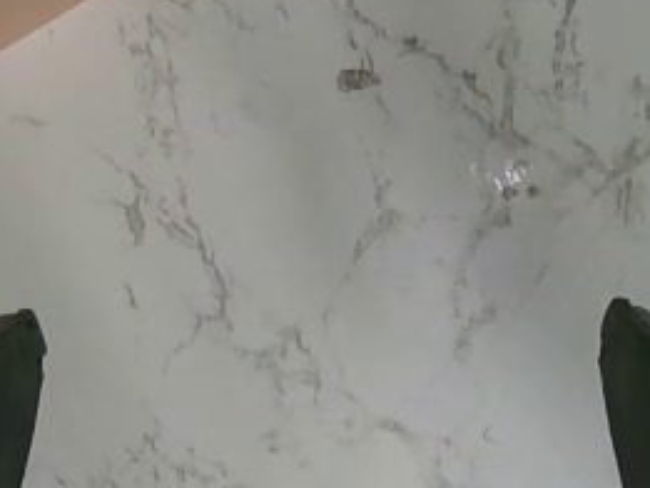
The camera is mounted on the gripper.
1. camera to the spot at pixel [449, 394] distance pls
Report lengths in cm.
24.6
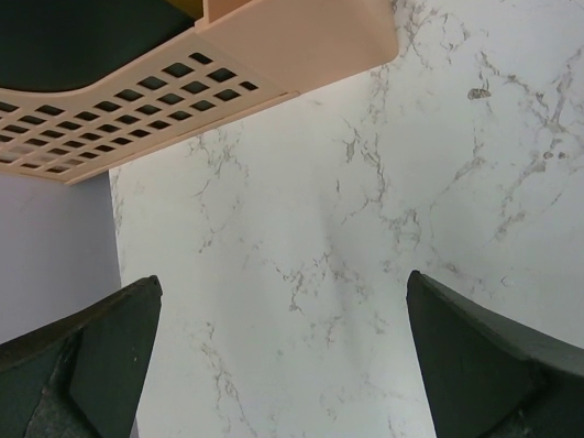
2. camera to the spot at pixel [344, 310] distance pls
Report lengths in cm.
24.5
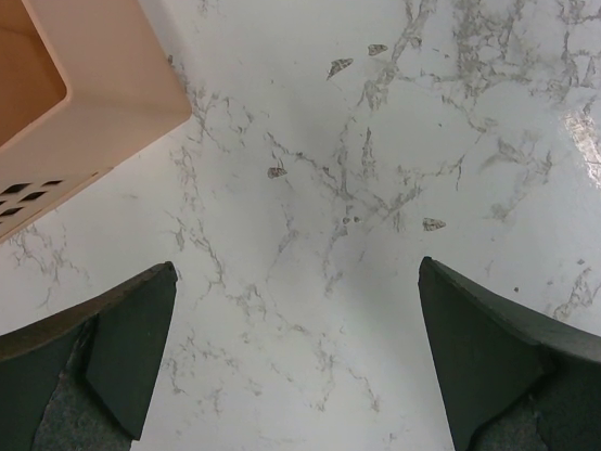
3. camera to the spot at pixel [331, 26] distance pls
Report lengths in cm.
20.9
